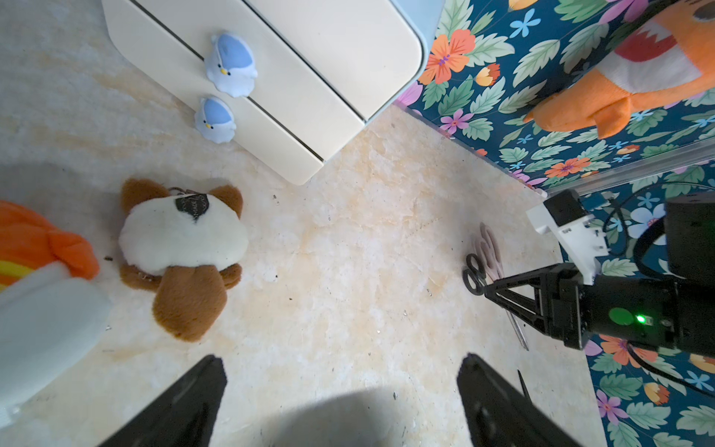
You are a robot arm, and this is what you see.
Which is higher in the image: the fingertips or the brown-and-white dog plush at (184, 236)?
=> The brown-and-white dog plush at (184, 236).
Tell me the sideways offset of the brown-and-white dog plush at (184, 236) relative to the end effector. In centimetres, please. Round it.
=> Left 10 cm.
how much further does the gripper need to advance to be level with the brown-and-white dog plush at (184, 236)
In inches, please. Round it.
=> Approximately 3 in.
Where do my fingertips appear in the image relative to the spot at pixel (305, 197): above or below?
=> Below.
